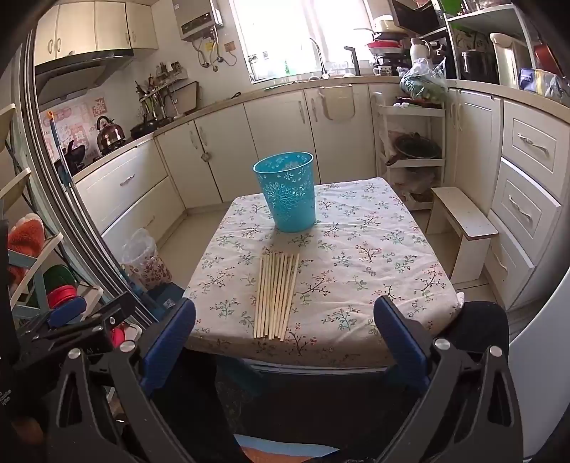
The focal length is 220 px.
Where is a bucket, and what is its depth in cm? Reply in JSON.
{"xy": [285, 180], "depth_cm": 42.5}
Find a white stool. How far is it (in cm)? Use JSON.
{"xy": [452, 208], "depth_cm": 70.4}
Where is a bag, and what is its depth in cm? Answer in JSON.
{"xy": [141, 261], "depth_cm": 93.6}
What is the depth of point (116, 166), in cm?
99.5
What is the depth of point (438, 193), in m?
0.804
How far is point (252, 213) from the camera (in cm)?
62.3
